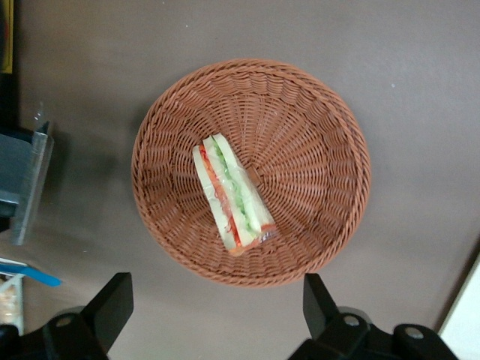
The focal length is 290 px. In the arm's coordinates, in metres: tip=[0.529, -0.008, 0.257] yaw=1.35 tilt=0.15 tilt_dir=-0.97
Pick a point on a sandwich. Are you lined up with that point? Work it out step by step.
Sandwich: at (230, 193)
Going straight down, the gripper lands at: (245, 189)
Gap right in the picture ≈ -0.017 m
Gap up in the picture ≈ -0.003 m
Picture right, in the arm's axes = (cos(yaw), sin(yaw)) = (cos(1.35), sin(1.35)) = (0.219, 0.976)
Picture up, in the arm's axes = (-sin(yaw), cos(yaw)) = (-0.976, 0.219)
Move = gap right · picture right + gap up · picture up = -0.017 · (0.219, 0.976) + (-0.003) · (-0.976, 0.219) = (-0.001, -0.017) m
Target = tip + move = (0.529, -0.008) + (-0.001, -0.017) = (0.528, -0.025) m
Distance to move = √((-0.001)² + (-0.017)²) = 0.017 m
Lined up (within 0.02 m)? 0.017 < 0.02, so yes
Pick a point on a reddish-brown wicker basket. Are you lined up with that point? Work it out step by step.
Reddish-brown wicker basket: at (330, 136)
Going straight down, the gripper lands at: (245, 189)
Gap right in the picture ≈ 0.100 m
Gap up in the picture ≈ 0.053 m
Picture right, in the arm's axes = (cos(yaw), sin(yaw)) = (cos(1.35), sin(1.35)) = (0.219, 0.976)
Picture up, in the arm's axes = (-sin(yaw), cos(yaw)) = (-0.976, 0.219)
Move = gap right · picture right + gap up · picture up = 0.100 · (0.219, 0.976) + 0.053 · (-0.976, 0.219) = (-0.030, 0.109) m
Target = tip + move = (0.529, -0.008) + (-0.030, 0.109) = (0.499, 0.101) m
Distance to move = √((-0.030)² + 0.109²) = 0.113 m
Lined up (within 0.02 m)? 0.113 ≥ 0.02, so no
